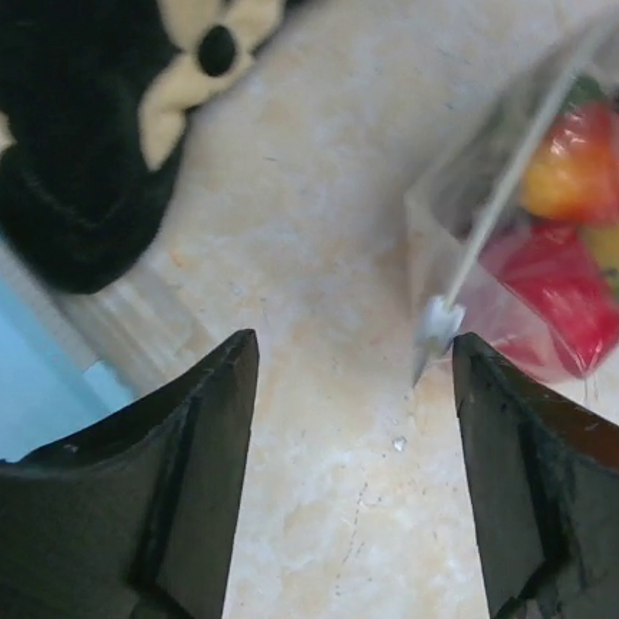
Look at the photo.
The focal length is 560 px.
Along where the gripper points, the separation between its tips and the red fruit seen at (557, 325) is 5.7 cm.
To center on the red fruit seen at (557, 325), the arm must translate right.
